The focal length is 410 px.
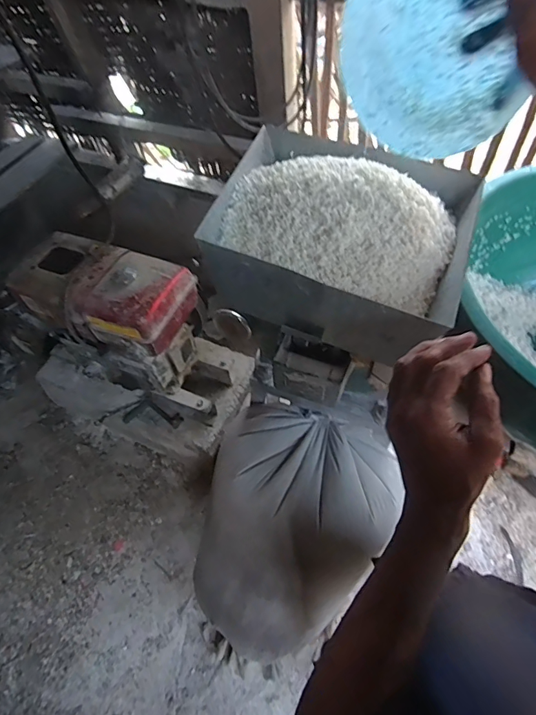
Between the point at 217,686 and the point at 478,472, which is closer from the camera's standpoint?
the point at 478,472

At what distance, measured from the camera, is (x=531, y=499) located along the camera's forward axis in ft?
4.218

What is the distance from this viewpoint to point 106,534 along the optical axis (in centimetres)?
135.4

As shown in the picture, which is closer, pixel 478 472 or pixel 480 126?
pixel 478 472

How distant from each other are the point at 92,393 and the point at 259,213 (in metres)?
1.170

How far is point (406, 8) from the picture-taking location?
352 mm

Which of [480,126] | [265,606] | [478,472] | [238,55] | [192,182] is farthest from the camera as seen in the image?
[192,182]

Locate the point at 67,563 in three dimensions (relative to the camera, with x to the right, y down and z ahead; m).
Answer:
(-0.637, 0.654, 1.313)

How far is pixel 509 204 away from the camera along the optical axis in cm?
58.6

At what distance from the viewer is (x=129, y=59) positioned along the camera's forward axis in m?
1.260

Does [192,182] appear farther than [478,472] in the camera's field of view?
Yes

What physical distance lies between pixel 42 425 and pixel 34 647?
2.354ft

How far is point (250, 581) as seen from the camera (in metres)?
0.930

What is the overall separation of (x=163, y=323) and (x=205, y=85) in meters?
0.734

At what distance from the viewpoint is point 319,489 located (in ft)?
2.903

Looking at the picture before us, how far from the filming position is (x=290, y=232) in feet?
1.504

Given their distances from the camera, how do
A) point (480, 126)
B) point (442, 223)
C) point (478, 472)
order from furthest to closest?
1. point (442, 223)
2. point (480, 126)
3. point (478, 472)

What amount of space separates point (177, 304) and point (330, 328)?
686 mm

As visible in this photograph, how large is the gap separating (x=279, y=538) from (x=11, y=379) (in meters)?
1.294

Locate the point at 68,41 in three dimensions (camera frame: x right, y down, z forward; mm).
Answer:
(-589, -929, 1217)

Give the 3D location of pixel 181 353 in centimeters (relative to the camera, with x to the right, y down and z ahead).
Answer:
(-25.5, -1.0, 121.5)

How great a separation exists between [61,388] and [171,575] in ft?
2.445

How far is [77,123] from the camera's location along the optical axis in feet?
4.586
